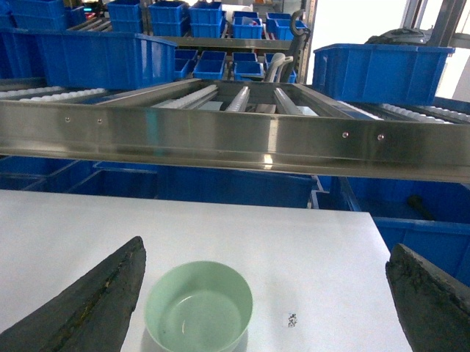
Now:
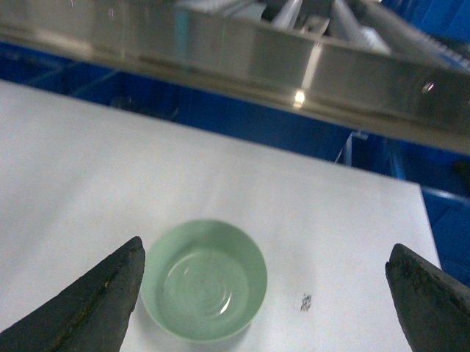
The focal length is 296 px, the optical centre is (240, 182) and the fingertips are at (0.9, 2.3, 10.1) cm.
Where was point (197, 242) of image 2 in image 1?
[190, 286]
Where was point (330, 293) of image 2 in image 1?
[311, 309]
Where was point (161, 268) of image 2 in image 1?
[161, 311]
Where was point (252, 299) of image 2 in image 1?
[243, 322]
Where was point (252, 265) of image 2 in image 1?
[240, 295]
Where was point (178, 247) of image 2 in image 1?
[174, 291]
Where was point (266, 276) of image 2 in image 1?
[253, 301]
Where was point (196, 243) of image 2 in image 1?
[189, 287]
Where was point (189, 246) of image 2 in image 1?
[183, 290]
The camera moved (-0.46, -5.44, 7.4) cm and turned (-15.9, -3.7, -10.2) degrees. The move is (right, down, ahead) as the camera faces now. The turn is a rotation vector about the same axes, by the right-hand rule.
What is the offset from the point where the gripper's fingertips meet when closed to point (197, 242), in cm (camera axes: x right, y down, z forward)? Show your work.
Match in image 1: (190, 286)
Lens distortion: small
With the camera's turn undone = (190, 286) rotated by (15.9, 3.7, 10.2) degrees = (202, 192)
Disparity in y = 192 - 242 = -50 px
Pixels from centre = 192 - 182 = 10 px
Depth = (focal length * move down - pixels from centre * move ahead) / disparity = (296 * (-5.44) - 10 * 7.4) / (-50) = (-1610.24 - 74) / (-50) = -1684.24 / (-50) = 33.7 cm
Right of the camera = (x - centre x) * depth / focal length = (197 - 240) * 33.7 / 296 = -4.9 cm
Down from the camera = (y - centre y) * depth / focal length = (242 - 182) * 33.7 / 296 = 6.8 cm
From the fingertips = (right, down, depth) - fingertips = (-4.9, 6.8, 33.7) - (0.9, 2.3, 10.1) = (-5.8, 4.5, 23.6) cm
Is that point where the fingertips would close? no
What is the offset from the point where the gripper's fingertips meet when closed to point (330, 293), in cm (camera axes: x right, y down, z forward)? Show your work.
Match in image 1: (311, 309)
Lens distortion: small
With the camera's turn undone = (311, 309) rotated by (15.9, 3.7, 10.2) degrees = (310, 233)
Disparity in y = 233 - 293 = -60 px
Pixels from centre = 233 - 182 = 51 px
Depth = (focal length * move down - pixels from centre * move ahead) / disparity = (296 * (-5.44) - 51 * 7.4) / (-60) = (-1610.24 - 377.4) / (-60) = -1987.64 / (-60) = 33.1 cm
Right of the camera = (x - centre x) * depth / focal length = (330 - 240) * 33.1 / 296 = 10.1 cm
Down from the camera = (y - centre y) * depth / focal length = (293 - 182) * 33.1 / 296 = 12.4 cm
From the fingertips = (right, down, depth) - fingertips = (10.1, 12.4, 33.1) - (0.9, 2.3, 10.1) = (9.2, 10.1, 23.0) cm
Is that point where the fingertips would close? no
